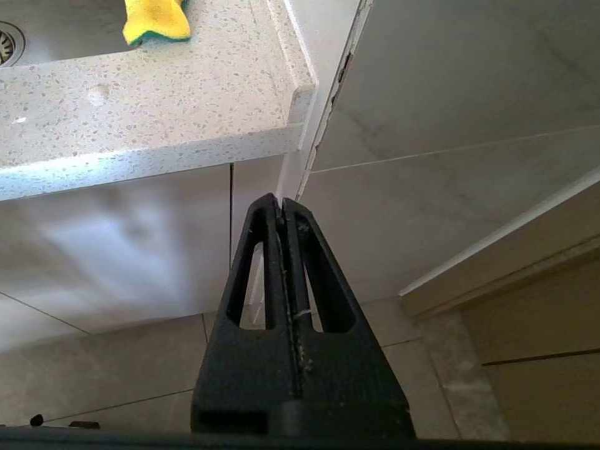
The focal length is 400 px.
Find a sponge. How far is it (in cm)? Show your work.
Pixel: (157, 19)
Opposite edges: (126, 22), (187, 22)
Span in the image = 187 - 126 = 61 px
True span ≈ 4.9 cm
Depth = focal length × true span / span in the image = 400 × 4.9 / 61 = 32.1 cm
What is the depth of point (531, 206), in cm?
57.6
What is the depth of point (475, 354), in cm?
99.0
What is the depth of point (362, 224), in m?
0.512
